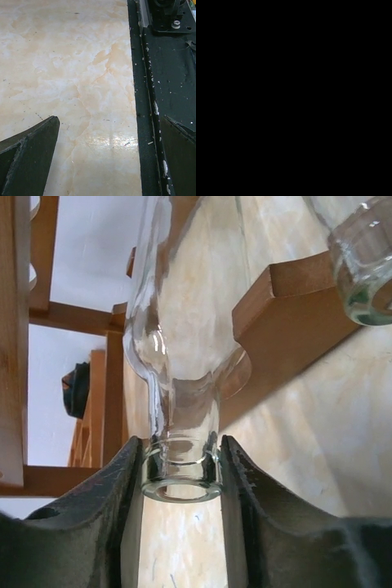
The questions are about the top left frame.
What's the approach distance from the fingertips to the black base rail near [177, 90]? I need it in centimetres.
6.2 centimetres forward.

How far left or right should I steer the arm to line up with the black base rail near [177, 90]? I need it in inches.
That's 3.3 inches to the right.

